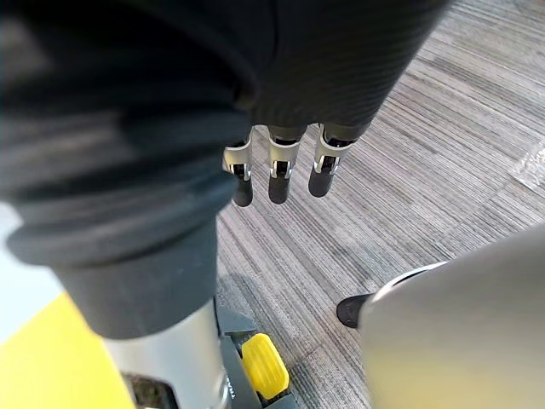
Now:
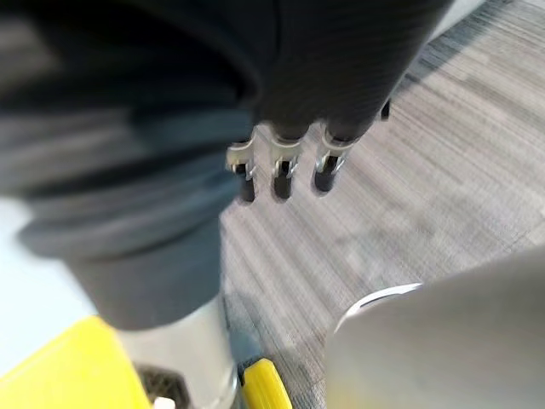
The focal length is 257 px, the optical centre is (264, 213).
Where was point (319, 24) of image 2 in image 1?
on the gripper
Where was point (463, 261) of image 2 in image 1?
[442, 222]
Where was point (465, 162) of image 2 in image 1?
[437, 132]
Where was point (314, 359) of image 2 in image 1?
[308, 329]
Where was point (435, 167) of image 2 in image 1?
[410, 140]
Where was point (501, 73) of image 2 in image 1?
[465, 51]
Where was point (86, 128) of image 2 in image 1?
on the gripper
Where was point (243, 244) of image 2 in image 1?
[235, 228]
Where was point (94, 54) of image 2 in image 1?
on the gripper
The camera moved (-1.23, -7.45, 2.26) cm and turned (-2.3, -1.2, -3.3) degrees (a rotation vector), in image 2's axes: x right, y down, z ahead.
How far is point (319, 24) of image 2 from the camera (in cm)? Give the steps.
Match in image 1: it moves with the camera, so can't triangulate
Depth by eye ~ 5.0 cm
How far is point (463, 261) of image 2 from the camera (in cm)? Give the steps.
Match in image 1: (442, 222)
Lens distortion: small
Without the rotation = (442, 222) rotated by (2.3, 1.2, 3.3) degrees = (449, 222)
Shift in y = 222 - 261 = -39 px
Pixels from centre = 222 - 213 = 9 px
Depth = (focal length * move down - pixels from centre * move ahead) / shift = (257 * (-7.45) - 9 * 2.26) / (-39) = (-1914.65 - 20.34) / (-39) = -1934.99 / (-39) = 49.6 cm
